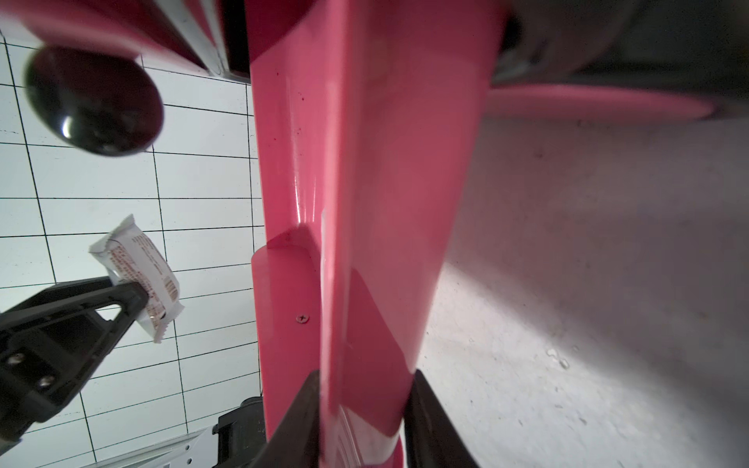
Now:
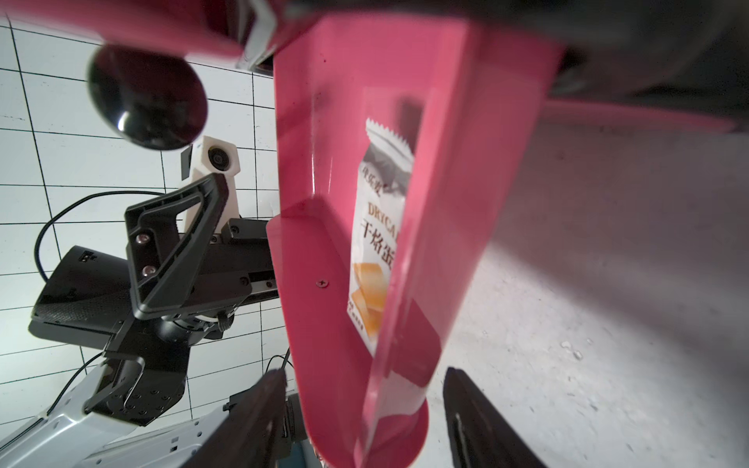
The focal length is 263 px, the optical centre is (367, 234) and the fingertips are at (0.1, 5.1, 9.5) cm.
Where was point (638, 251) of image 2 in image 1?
[620, 252]
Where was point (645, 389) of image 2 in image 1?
[634, 400]
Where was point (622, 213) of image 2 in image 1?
[602, 213]
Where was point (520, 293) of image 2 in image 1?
[505, 298]
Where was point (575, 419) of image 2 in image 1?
[564, 433]
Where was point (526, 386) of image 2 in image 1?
[514, 397]
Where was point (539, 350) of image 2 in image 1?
[525, 359]
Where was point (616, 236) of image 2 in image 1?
[598, 237]
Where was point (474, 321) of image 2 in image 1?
[461, 328]
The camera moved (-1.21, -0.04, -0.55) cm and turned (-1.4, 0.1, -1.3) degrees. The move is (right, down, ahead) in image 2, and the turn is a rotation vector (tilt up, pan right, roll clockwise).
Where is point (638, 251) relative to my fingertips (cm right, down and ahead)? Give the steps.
Same point in image 1: (620, 252)
Lens distortion: small
Without the rotation = (620, 252) rotated by (1.4, -0.1, 1.3) degrees = (618, 251)
Shift in x = 618 - 638 = -20 px
Pixels from centre = 618 - 367 = 251 px
Depth = (focal length * move right - pixels from centre * move ahead) / shift = (263 * (-1.21) - 251 * (-0.55)) / (-20) = (-318.23 - (-138.05)) / (-20) = -180.18 / (-20) = 9.0 cm
Right of the camera = (x - centre x) * depth / focal length = (638 - 367) * 9.0 / 263 = 9.3 cm
Down from the camera = (y - centre y) * depth / focal length = (251 - 234) * 9.0 / 263 = 0.6 cm
From the fingertips = (right, down, depth) - fingertips = (9.3, 0.6, 9.0) - (0.1, 5.1, 9.5) = (9.2, -4.5, -0.5) cm
Is that point where the fingertips would close? no
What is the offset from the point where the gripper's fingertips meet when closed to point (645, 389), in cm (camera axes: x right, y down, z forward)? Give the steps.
Same point in image 1: (634, 400)
Lens distortion: small
Without the rotation = (634, 400) rotated by (1.4, -0.1, 1.3) degrees = (625, 397)
Shift in x = 625 - 645 = -20 px
Pixels from centre = 625 - 367 = 258 px
Depth = (focal length * move right - pixels from centre * move ahead) / shift = (263 * (-1.21) - 258 * (-0.55)) / (-20) = (-318.23 - (-141.9)) / (-20) = -176.33 / (-20) = 8.8 cm
Right of the camera ≈ 9.4 cm
Down from the camera ≈ 4.8 cm
From the fingertips = (right, down, depth) - fingertips = (9.4, 4.8, 8.8) - (0.1, 5.1, 9.5) = (9.3, -0.3, -0.7) cm
Is that point where the fingertips would close? no
